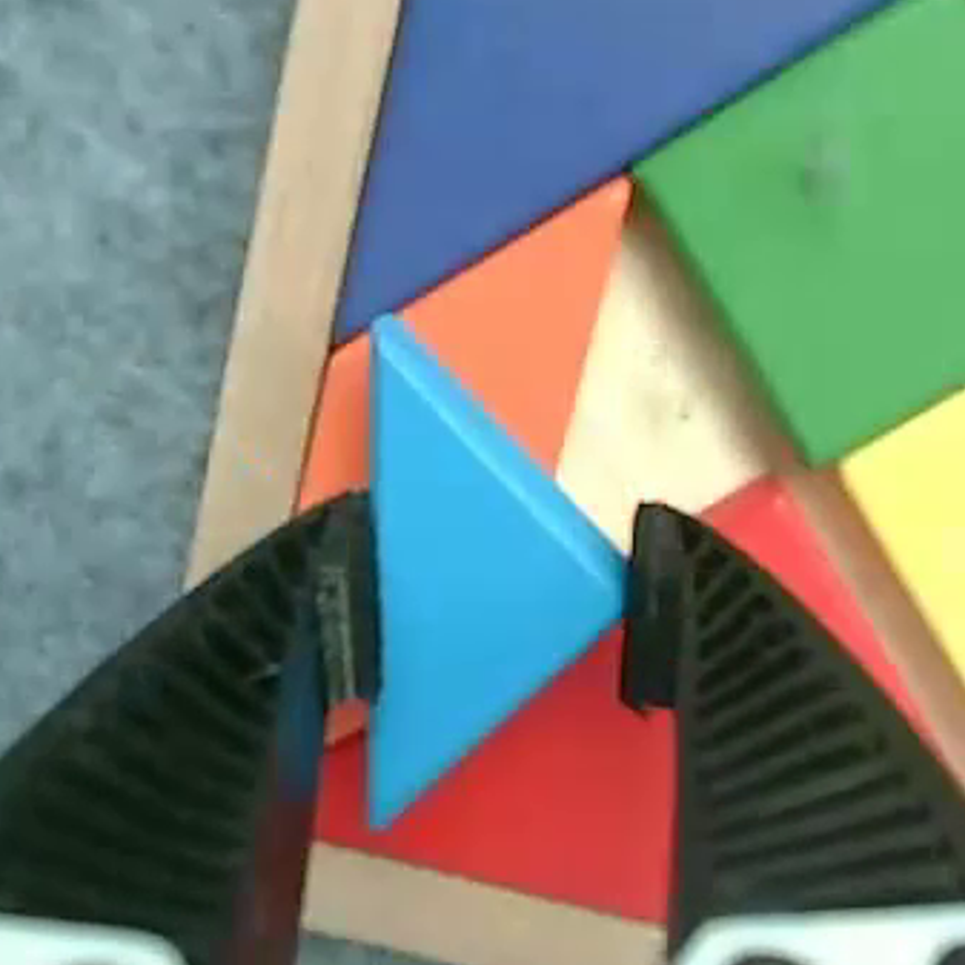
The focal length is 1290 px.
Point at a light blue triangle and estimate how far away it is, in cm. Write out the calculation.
Pixel: (462, 571)
Edge pixels: (380, 574), (621, 575)
Span in pixels = sqrt((621 - 380)**2 + (575 - 574)**2) = 241 px
True span ~ 2.2 cm
Depth = focal length * true span / span in pixels = 1290 * 2.2 / 241 = 11.8 cm
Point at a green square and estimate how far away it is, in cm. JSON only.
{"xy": [886, 213], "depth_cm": 12.3}
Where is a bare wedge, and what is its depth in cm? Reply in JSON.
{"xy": [671, 393], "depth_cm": 13.5}
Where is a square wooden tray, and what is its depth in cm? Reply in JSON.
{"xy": [287, 270], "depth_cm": 12.9}
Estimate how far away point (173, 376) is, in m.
0.141
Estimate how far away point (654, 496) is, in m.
0.137
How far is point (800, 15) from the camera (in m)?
0.121
